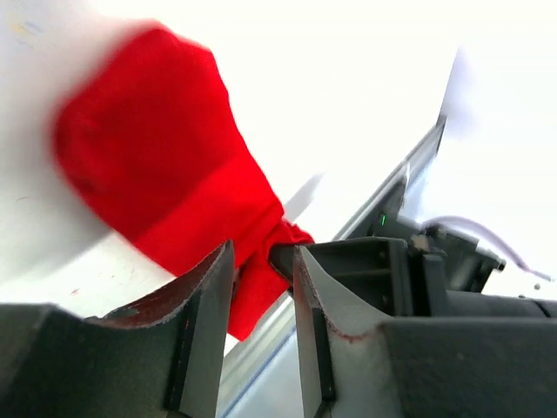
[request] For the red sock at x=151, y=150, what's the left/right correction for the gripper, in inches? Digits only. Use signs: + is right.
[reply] -2.0
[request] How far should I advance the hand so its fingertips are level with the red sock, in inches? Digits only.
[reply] 1.4
